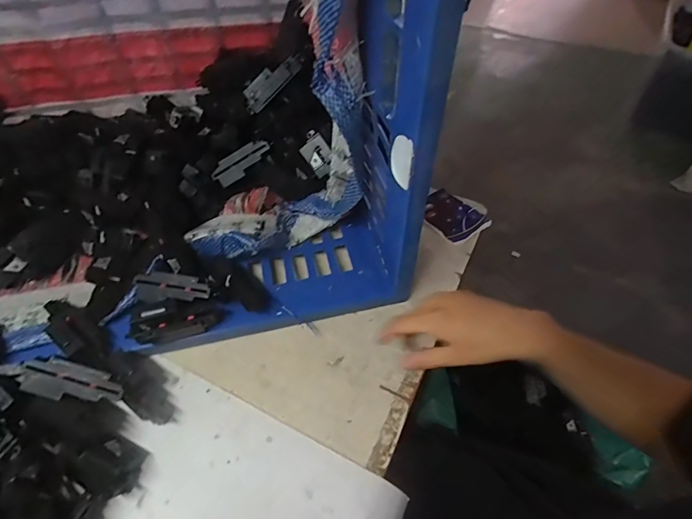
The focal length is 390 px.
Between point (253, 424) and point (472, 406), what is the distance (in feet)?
1.676

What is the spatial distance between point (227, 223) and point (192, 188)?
0.070 metres

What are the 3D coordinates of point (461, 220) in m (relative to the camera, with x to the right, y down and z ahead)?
(0.175, -0.059, 0.596)

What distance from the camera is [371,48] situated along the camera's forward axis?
14.72 inches

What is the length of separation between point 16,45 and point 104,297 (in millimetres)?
396

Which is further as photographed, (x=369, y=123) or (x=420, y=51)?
(x=369, y=123)

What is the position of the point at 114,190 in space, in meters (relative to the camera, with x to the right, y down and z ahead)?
(-0.332, -0.099, 0.566)

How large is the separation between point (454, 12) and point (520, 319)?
242 mm

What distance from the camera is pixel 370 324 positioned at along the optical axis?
49.1cm

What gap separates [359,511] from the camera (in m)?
0.373

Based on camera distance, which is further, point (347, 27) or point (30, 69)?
point (30, 69)

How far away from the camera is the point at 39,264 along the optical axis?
1.696ft

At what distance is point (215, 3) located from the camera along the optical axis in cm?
57.2

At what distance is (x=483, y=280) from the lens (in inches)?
56.92

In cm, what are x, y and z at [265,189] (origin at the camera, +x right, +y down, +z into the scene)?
(-11.3, -9.9, 55.5)

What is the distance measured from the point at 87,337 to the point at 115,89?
413mm

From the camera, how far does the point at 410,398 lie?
1.437 feet

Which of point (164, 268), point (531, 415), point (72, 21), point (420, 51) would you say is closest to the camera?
point (420, 51)

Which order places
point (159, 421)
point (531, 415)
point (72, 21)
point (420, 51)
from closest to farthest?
point (420, 51), point (159, 421), point (72, 21), point (531, 415)

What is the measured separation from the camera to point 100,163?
0.584m

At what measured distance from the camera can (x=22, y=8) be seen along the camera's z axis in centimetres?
53.0

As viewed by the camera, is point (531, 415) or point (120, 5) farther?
point (531, 415)

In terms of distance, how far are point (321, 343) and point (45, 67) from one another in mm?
576
